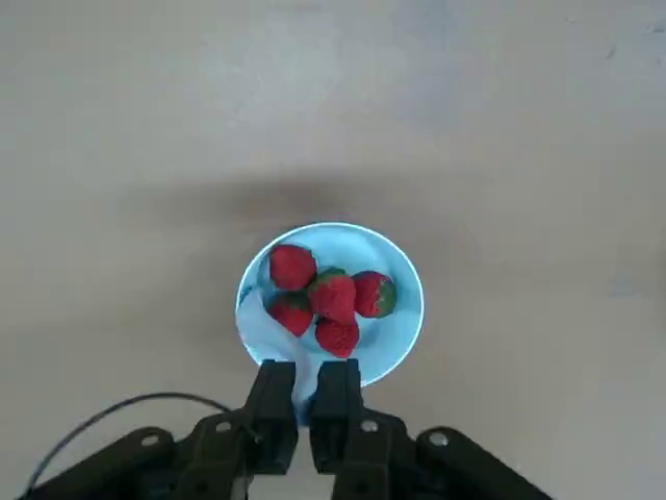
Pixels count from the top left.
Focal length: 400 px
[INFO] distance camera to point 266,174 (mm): 274
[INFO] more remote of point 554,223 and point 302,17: point 554,223
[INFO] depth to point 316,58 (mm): 256
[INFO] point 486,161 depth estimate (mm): 286
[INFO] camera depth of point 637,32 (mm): 270
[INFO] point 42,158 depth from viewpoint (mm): 257
